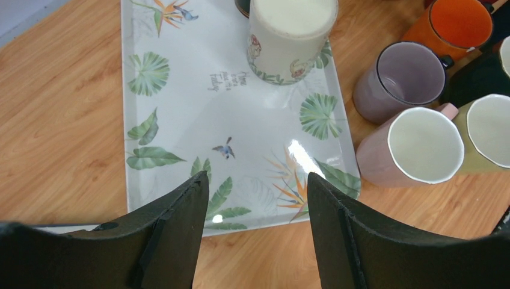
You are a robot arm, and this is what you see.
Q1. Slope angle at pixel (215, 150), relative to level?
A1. Roughly 0 deg

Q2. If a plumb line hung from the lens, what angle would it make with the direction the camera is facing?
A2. Roughly 14 deg

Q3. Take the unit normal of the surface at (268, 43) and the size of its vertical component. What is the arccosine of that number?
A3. Roughly 85 deg

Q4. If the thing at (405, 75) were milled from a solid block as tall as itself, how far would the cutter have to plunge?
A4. Roughly 0.074 m

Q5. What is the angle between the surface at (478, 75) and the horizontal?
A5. Roughly 82 deg

